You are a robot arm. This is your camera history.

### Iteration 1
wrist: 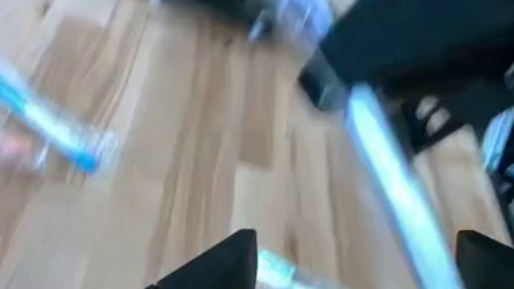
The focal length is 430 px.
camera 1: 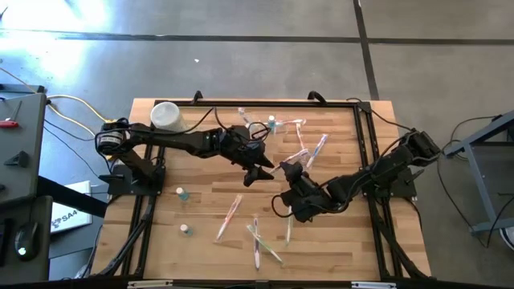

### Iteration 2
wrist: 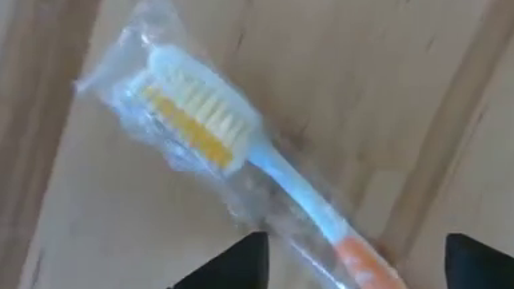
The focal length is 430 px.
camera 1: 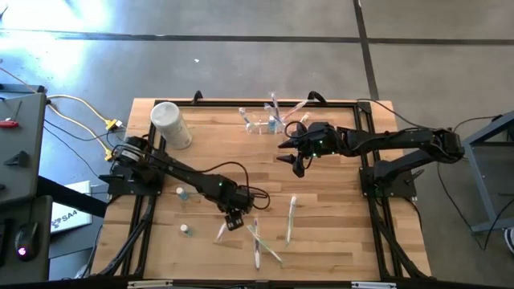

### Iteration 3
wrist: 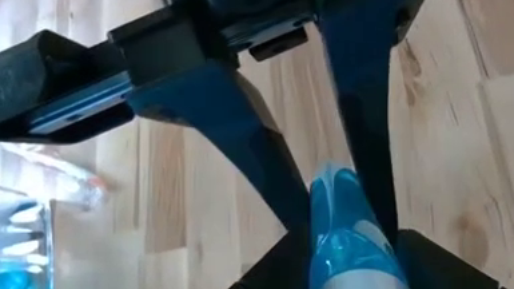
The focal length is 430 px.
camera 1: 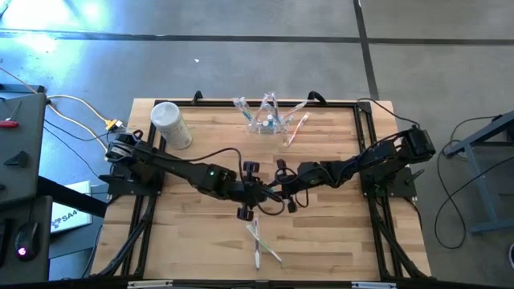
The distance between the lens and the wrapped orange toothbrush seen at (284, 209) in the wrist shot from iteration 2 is 114 mm.
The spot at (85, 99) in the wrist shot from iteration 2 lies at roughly 108 mm from the camera.
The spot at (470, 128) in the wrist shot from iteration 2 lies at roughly 111 mm from the camera.
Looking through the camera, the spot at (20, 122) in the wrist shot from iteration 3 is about 136 mm away.
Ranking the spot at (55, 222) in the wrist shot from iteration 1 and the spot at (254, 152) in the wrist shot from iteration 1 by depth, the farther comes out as the spot at (254, 152) in the wrist shot from iteration 1.
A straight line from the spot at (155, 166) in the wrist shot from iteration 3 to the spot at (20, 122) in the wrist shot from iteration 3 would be 226 mm long.
